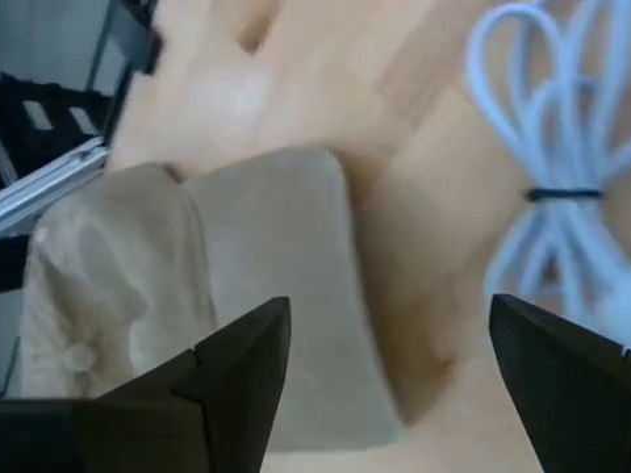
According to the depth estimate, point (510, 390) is nine centimetres from the camera.
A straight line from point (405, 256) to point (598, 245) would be eight centimetres long.
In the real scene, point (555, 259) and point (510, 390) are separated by five centimetres, point to point.
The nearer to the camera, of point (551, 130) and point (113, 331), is point (551, 130).
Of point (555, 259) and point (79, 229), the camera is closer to point (555, 259).
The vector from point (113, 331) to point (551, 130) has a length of twenty-three centimetres.
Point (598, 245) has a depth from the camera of eleven centimetres.
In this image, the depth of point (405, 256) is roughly seventeen centimetres.
